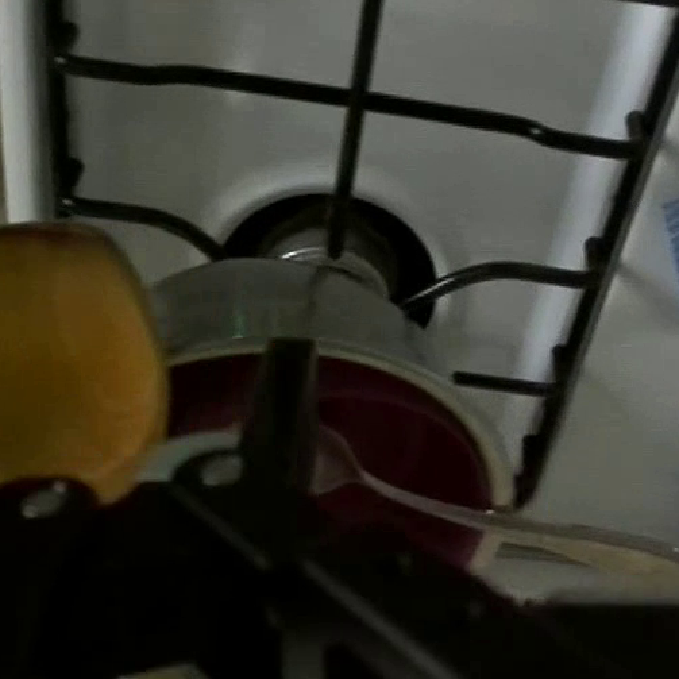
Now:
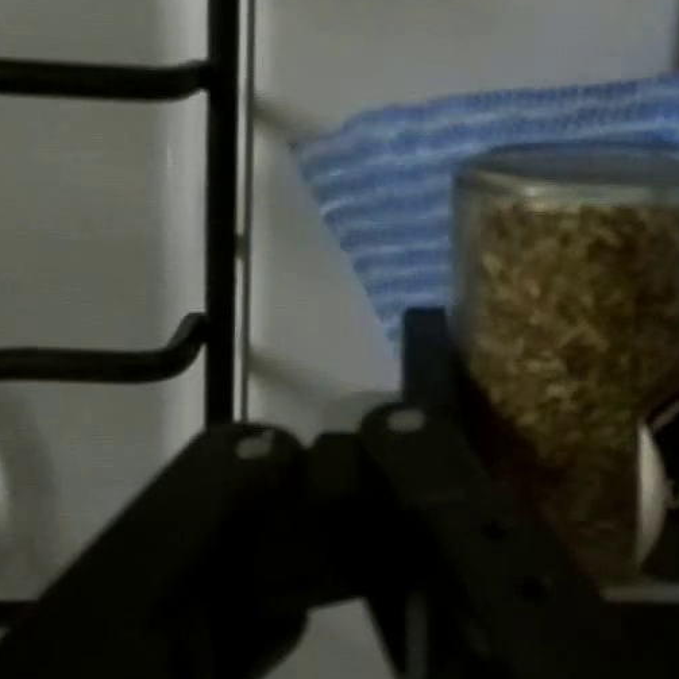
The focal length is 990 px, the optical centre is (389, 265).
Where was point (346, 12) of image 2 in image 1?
out of view
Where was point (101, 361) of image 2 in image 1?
[560, 275]
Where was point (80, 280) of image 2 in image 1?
[520, 200]
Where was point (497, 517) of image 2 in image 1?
on the gripper
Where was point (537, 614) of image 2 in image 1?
on the gripper
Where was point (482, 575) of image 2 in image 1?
on the gripper
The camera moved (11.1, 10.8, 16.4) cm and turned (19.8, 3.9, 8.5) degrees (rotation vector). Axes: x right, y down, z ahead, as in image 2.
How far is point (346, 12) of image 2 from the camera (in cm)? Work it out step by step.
In image 1: out of view, so can't triangulate
Depth ≈ 21.9 cm
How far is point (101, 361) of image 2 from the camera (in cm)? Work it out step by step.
In image 1: (560, 275)
Lens distortion: small
Without the rotation = (560, 275) rotated by (-19.8, -3.9, -8.5) degrees = (525, 607)
Disparity in x = 525 − 101 = 424 px
Pixels from centre = 525 − 389 = 136 px
Depth = (focal length × move right − pixels from centre × move ahead) ÷ disparity = (990 × 11.1 − 136 × 16.4) ÷ 424 = (10989 − 2230.4) ÷ 424 = 8758.6 ÷ 424 = 20.7 cm
